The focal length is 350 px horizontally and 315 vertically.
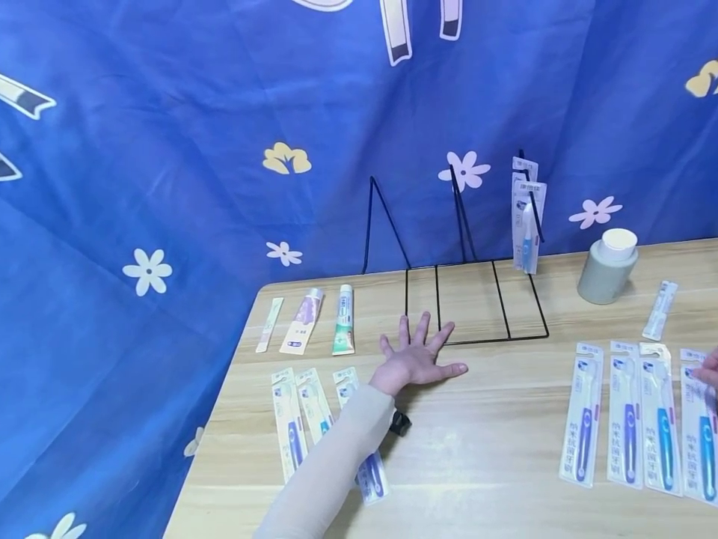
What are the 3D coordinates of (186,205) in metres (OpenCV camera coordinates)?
(-0.275, -0.115, 0.612)

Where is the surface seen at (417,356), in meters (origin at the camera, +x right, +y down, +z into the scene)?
(0.095, 0.156, 0.562)

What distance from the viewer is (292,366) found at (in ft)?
2.24

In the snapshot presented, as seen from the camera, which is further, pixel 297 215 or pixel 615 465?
pixel 297 215

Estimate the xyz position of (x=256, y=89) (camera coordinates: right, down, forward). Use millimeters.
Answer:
(-129, -254, 470)

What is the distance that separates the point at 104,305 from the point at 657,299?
87.4 centimetres

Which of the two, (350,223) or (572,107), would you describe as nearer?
(572,107)

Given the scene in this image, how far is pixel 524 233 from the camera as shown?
50.8cm

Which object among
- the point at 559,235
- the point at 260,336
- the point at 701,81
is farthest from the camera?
the point at 260,336

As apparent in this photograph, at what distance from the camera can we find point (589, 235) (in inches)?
25.51

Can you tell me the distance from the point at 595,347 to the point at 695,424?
162 millimetres

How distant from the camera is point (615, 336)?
0.55 m

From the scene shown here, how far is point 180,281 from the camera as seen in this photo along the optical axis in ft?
2.11

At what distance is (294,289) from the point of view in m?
0.84

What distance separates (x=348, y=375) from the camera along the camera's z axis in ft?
2.10

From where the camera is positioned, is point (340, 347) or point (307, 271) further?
point (307, 271)

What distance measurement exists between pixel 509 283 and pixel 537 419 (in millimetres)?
288

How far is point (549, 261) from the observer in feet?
2.30

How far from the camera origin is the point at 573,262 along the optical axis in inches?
26.71

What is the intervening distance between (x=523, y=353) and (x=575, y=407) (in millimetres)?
115

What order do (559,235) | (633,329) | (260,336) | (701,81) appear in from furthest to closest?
1. (260,336)
2. (559,235)
3. (633,329)
4. (701,81)

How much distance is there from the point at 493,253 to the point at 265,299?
0.51 m

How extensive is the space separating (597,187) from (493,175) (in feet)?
0.62
